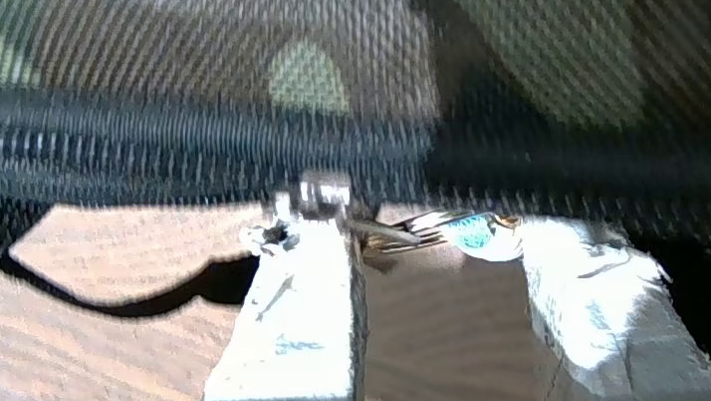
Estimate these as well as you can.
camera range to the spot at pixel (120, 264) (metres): 0.322
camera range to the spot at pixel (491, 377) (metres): 0.262
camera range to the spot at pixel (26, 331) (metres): 0.357
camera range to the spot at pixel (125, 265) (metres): 0.321
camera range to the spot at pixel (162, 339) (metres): 0.322
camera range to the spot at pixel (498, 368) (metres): 0.260
